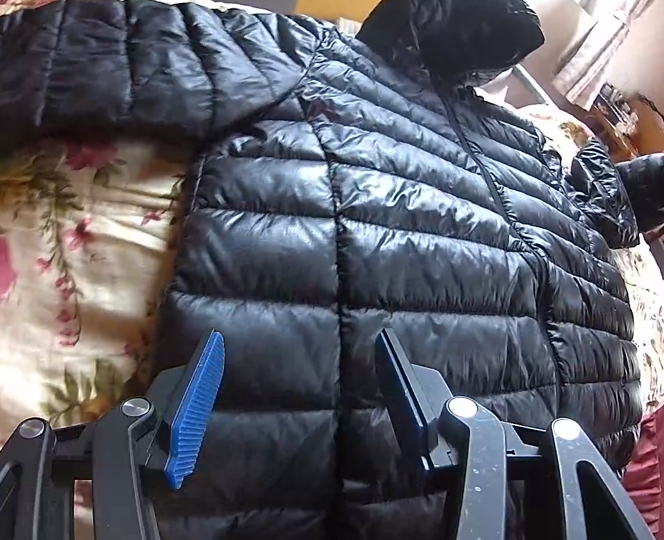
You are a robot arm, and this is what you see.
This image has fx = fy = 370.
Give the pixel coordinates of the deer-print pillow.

not in frame

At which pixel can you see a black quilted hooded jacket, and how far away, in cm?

(391,219), 21 cm

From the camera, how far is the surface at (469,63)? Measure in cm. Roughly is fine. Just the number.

44

